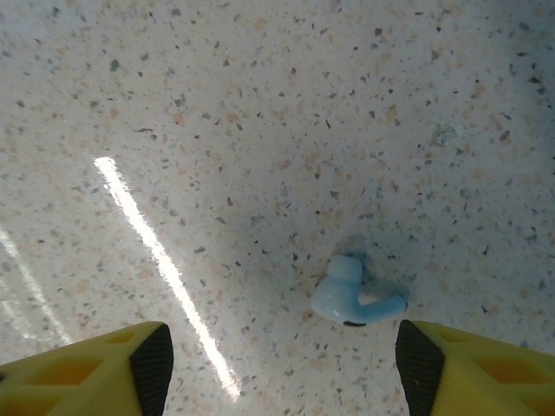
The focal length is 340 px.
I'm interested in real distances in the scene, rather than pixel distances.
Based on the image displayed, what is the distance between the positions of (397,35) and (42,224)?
0.148m

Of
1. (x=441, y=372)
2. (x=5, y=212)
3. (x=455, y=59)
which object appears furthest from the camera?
(x=5, y=212)

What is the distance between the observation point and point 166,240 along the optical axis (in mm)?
128

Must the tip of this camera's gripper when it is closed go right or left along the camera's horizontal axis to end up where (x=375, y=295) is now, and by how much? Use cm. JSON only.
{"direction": "right", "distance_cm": 3.4}

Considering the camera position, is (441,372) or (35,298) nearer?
(441,372)

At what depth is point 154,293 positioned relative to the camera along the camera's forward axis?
13.2 cm

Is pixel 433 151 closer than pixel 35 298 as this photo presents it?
Yes

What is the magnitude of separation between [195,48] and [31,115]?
0.068 metres

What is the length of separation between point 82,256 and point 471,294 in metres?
0.147

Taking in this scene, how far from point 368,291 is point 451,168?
0.052 metres

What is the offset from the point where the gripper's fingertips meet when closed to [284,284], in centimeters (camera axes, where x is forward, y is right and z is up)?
(3.3, 0.1, 0.7)

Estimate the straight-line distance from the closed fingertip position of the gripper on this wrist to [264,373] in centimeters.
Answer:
5.0

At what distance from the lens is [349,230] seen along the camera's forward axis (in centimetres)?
12.1

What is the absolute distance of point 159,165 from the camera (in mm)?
124

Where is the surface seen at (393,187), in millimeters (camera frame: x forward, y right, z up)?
(117, 40, 8)

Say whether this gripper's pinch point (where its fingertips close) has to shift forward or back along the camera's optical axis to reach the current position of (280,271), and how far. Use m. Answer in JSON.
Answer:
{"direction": "forward", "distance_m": 0.033}

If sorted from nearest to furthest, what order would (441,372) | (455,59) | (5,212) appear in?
1. (441,372)
2. (455,59)
3. (5,212)

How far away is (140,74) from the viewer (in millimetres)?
120

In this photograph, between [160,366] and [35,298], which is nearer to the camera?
[160,366]

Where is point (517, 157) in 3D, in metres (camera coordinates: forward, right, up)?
(0.112, 0.079, 0.018)

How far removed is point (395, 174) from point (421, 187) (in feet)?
0.033

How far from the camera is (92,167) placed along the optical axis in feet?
0.417

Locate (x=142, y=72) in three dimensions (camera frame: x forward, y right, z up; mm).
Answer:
(120, -48, 50)

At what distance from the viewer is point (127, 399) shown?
0.224ft

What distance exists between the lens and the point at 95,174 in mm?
127

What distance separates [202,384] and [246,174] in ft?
0.284

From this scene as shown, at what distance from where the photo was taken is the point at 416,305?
0.123 metres
